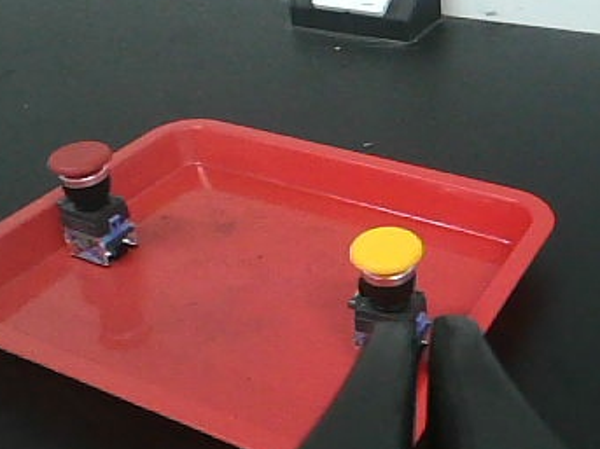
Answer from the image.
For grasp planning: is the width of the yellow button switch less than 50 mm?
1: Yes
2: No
1

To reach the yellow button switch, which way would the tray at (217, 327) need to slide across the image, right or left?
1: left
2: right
2

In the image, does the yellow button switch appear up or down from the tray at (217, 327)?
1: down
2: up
2

